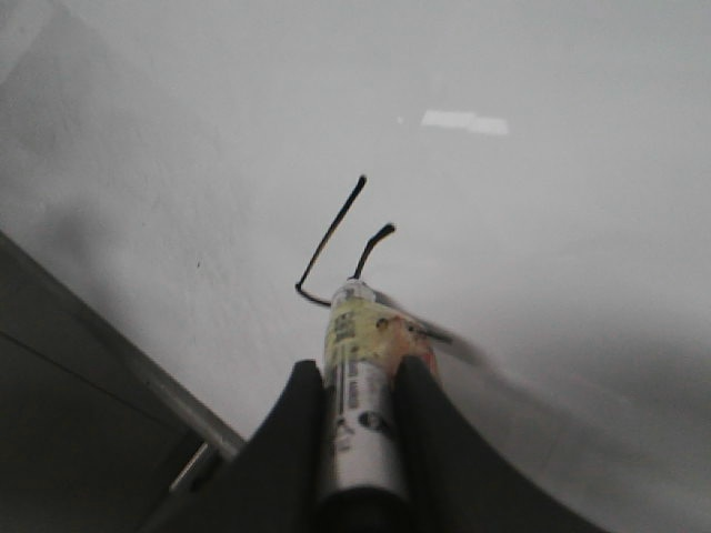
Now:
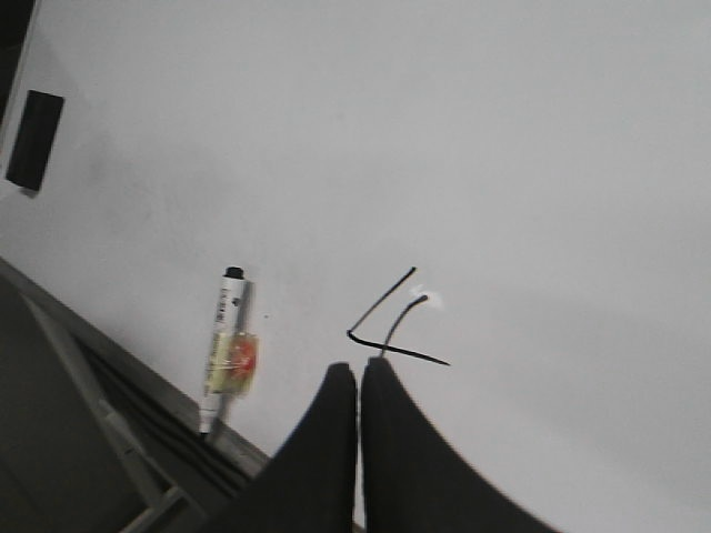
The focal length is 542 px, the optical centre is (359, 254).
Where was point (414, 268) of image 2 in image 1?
[363, 177]
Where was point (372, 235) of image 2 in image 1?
[295, 128]
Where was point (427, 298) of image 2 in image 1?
[392, 228]
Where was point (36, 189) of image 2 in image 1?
out of view
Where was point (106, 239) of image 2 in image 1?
[35, 174]
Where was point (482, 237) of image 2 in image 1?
[466, 102]
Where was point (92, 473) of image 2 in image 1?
hidden
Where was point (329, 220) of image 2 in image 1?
[235, 111]
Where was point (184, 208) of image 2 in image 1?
[84, 121]
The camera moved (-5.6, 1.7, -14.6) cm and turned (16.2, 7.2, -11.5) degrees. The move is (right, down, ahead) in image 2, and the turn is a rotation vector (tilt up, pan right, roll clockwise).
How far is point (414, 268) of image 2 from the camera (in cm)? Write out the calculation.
In image 1: (363, 177)
Lens distortion: small
Without the rotation = (363, 177) rotated by (-16.2, -7.2, 11.5) degrees = (295, 326)
Disparity in x = 295 − 414 = -119 px
Pixels from centre = 295 − 359 = -64 px
Depth = (focal length × move right − pixels from centre × move ahead) ÷ disparity = (542 × (-5.6) − (-64) × (-14.6)) ÷ (-119) = (-3035.2 − 934.4) ÷ (-119) = -3969.6 ÷ (-119) = 33.4 cm
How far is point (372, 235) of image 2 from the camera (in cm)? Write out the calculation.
In image 1: (295, 128)
Lens distortion: small
Without the rotation = (295, 128) rotated by (-16.2, -7.2, 11.5) degrees = (239, 265)
Disparity in x = 239 − 372 = -133 px
Pixels from centre = 239 − 359 = -120 px
Depth = (focal length × move right − pixels from centre × move ahead) ÷ disparity = (542 × (-5.6) − (-120) × (-14.6)) ÷ (-133) = (-3035.2 − 1752) ÷ (-133) = -4787.2 ÷ (-133) = 36.0 cm
